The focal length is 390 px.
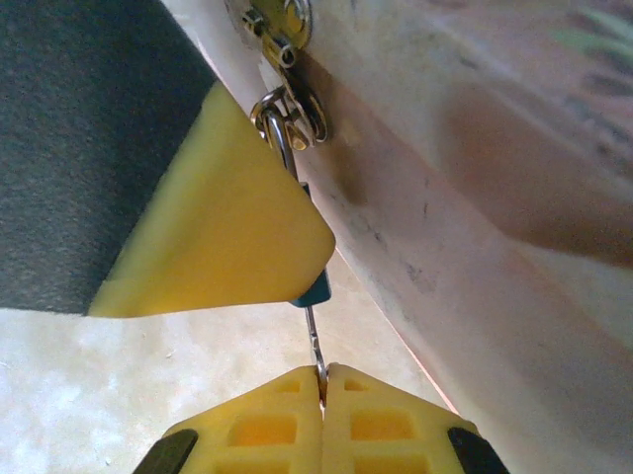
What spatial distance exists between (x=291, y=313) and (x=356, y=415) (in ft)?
0.294

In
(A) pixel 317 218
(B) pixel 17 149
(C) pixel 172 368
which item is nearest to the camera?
(B) pixel 17 149

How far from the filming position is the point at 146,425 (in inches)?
6.03

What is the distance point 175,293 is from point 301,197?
0.080 feet

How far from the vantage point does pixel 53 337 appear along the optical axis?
182 mm

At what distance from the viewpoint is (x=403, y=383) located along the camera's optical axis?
0.137 metres

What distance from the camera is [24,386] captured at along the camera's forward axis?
0.573ft

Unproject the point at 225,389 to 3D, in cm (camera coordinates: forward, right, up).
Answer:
(15.1, -3.6, -5.8)

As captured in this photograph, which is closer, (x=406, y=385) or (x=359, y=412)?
(x=359, y=412)

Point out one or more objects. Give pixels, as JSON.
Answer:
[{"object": "key", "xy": [316, 346]}]

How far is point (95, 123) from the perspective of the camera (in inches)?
1.78

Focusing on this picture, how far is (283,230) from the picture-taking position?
64mm

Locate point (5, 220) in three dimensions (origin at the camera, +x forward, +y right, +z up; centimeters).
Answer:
(4.4, -3.6, 0.2)

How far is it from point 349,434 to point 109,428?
137 millimetres

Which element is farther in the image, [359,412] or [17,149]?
[359,412]

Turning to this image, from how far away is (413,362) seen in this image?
0.139 meters

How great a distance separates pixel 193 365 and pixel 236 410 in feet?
0.321

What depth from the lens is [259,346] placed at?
0.155 metres
